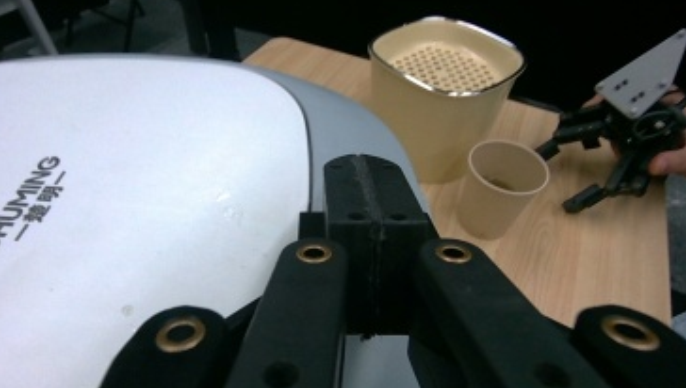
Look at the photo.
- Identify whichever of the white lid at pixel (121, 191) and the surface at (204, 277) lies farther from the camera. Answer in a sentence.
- The white lid at pixel (121, 191) lies farther out.
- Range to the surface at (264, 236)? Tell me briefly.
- 10.4 centimetres or so.
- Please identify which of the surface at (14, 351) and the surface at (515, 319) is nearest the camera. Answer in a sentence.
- Pretty sure it's the surface at (515, 319).
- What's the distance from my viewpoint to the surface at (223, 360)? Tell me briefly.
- Maybe 5.9 centimetres.
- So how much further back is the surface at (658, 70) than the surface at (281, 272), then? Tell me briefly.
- Roughly 32.0 centimetres.
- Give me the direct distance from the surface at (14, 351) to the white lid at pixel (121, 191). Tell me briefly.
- About 4.7 centimetres.
